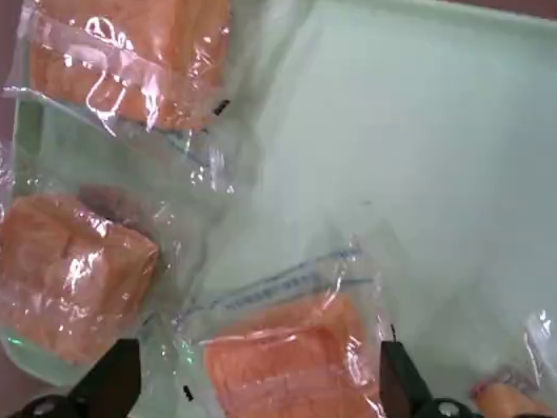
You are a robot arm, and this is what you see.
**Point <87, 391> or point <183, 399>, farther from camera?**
point <183, 399>

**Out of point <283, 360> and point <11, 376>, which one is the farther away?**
point <11, 376>

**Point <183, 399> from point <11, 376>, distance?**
133 mm

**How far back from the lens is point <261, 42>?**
211 mm

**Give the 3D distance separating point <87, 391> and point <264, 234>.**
129 mm

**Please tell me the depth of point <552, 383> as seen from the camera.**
197 mm

